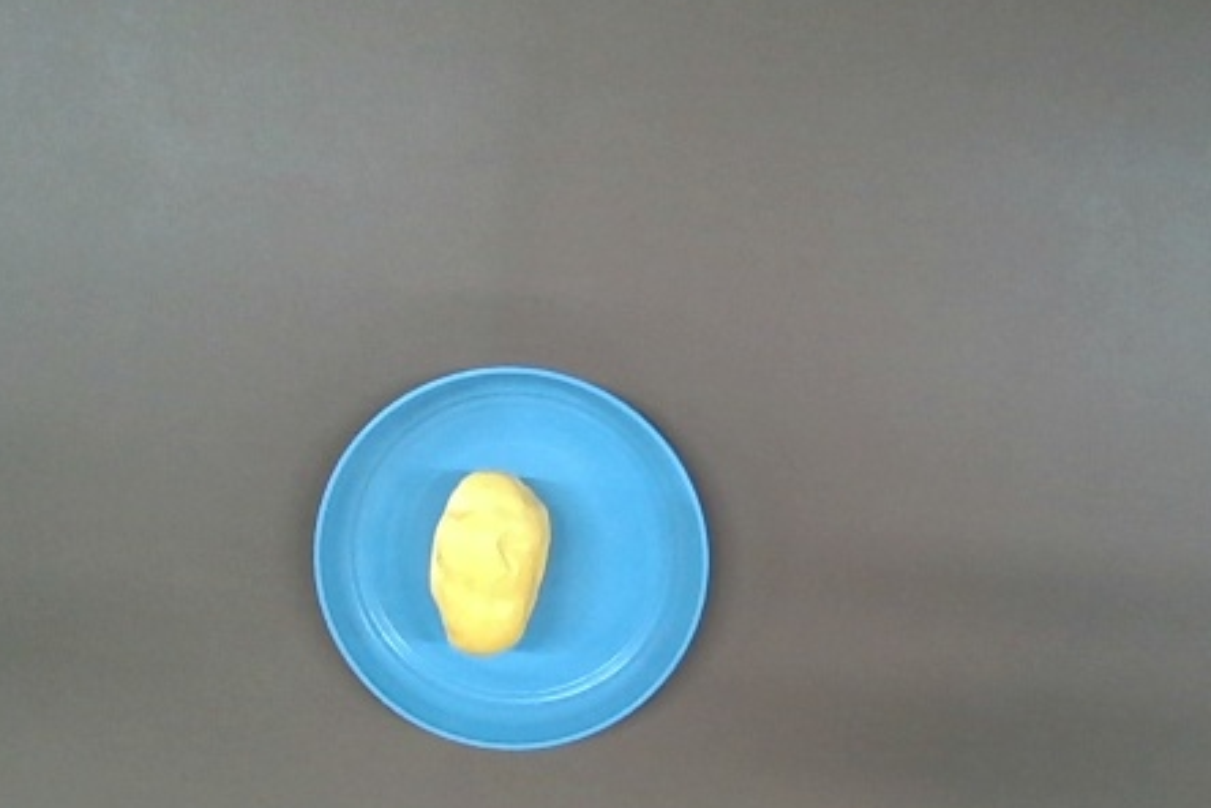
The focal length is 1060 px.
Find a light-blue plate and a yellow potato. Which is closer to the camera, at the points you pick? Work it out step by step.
Light-blue plate: pixel (628, 558), depth ≈ 55.0 cm
Yellow potato: pixel (495, 530), depth ≈ 49.5 cm
Comparison: 49.5 < 55.0
Closer: yellow potato
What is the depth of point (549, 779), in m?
0.574
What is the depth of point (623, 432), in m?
0.534
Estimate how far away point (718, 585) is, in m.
0.558
